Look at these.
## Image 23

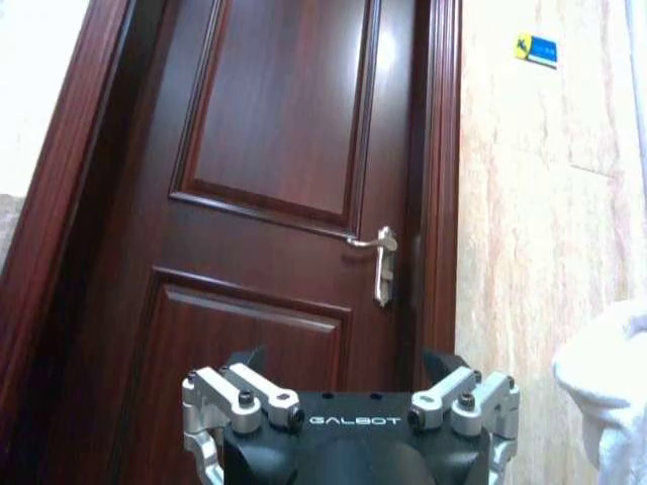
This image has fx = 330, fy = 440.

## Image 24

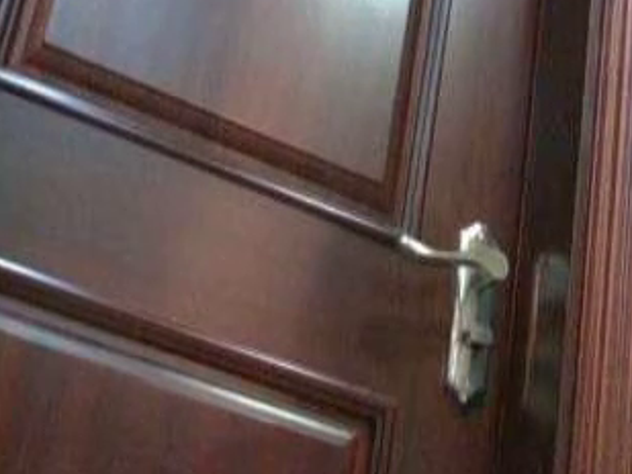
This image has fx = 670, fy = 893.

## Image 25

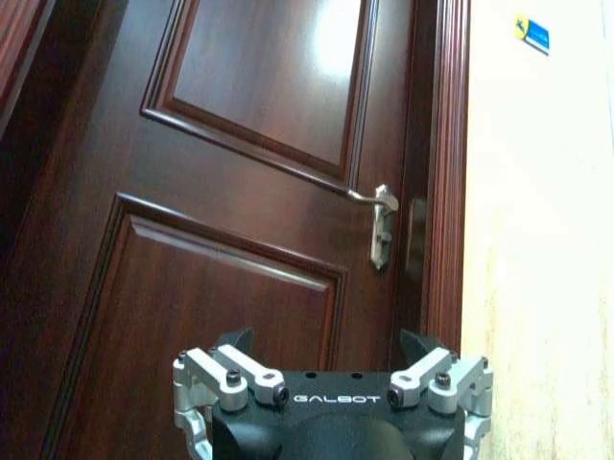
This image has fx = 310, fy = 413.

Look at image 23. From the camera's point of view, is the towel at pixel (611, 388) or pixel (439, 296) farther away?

pixel (439, 296)

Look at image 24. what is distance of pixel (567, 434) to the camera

23.6 in

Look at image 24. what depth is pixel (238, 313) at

25.5 in

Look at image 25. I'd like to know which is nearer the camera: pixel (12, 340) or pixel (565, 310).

pixel (12, 340)

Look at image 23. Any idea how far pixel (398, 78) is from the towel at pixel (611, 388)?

28.1 in

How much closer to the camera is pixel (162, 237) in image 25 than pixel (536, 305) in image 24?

4.7 in

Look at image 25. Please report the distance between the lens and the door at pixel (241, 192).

24.6 in

